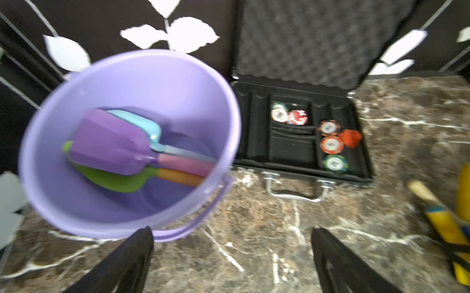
Input: If you covered the right half of this photo with your hand, would most of the purple bucket at 160,84 still be visible?
a: yes
b: no
Output: a
Input: To keep the part of the black case at 311,47 in the shot while discarding one half, left or right, which half goes?
a: left
b: right
Output: a
